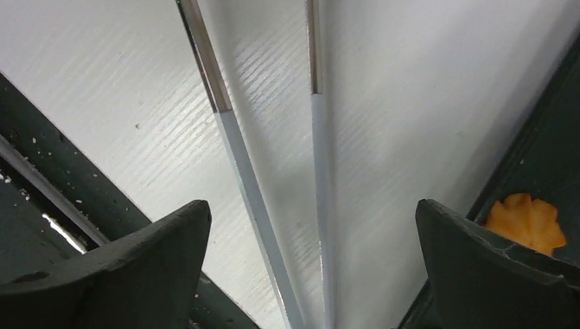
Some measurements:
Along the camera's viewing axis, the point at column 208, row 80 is 0.192 m out.
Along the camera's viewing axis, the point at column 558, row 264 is 0.080 m out.
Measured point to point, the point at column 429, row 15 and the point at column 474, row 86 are 0.041 m apart.
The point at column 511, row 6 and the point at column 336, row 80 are 0.089 m apart.
